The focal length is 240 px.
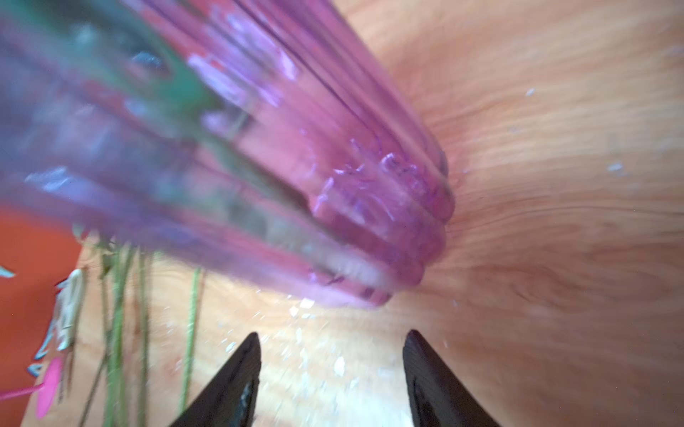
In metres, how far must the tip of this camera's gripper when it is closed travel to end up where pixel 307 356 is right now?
0.077

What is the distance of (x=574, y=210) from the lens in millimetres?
107

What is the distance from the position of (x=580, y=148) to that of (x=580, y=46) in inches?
2.13

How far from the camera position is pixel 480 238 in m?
0.124

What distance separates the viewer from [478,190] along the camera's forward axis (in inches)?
5.14

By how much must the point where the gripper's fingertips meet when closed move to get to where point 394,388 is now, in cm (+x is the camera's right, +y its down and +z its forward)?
(3.1, 3.8, 3.1)

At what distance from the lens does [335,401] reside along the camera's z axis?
14.0cm

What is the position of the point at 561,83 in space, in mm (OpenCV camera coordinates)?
(118, -60, 124)

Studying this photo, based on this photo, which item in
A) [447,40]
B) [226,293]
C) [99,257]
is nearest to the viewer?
[447,40]

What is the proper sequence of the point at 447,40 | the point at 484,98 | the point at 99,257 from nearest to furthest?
the point at 484,98
the point at 447,40
the point at 99,257

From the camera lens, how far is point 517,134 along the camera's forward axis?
12.8cm

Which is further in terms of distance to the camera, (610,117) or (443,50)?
(443,50)

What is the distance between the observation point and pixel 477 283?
11.9 centimetres

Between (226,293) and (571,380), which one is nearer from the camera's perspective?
(571,380)

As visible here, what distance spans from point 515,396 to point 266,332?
15.2cm

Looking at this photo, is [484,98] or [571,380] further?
[484,98]

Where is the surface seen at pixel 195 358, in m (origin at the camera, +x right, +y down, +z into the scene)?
(-0.127, 0.128, 0.217)

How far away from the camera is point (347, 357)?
0.144 metres

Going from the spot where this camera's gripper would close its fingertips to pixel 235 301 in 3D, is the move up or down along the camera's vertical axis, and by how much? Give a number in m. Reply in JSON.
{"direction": "down", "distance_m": 0.026}

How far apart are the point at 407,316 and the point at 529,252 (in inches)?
2.60

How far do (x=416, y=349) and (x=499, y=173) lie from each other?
0.096m

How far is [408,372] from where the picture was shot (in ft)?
0.324

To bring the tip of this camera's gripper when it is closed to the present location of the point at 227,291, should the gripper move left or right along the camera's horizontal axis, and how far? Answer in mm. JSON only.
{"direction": "left", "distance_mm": 99}

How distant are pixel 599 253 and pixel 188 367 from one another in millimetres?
296

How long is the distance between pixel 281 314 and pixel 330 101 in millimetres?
154

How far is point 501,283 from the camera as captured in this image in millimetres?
114

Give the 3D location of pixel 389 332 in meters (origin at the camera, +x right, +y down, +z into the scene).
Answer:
(0.031, 0.066, 0.135)
